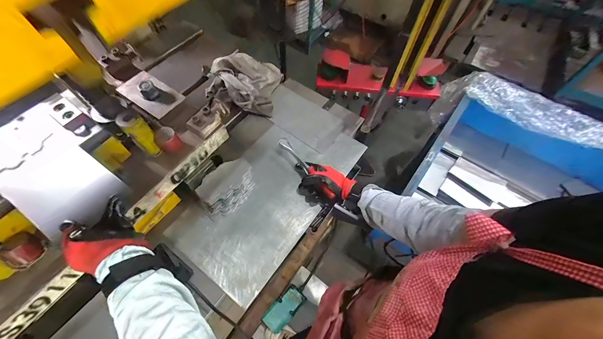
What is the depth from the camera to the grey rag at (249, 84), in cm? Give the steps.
Opposite edges: (208, 67), (276, 88)
Physical size across the view ≈ 21.5 cm
Size in pixels = √((276 − 208)² + (88 − 67)²) = 71 px
Focal length ≈ 260 px
Distance from the camera = focal length × physical size ÷ size in pixels = 260 × 21.5 ÷ 71 = 78.7 cm
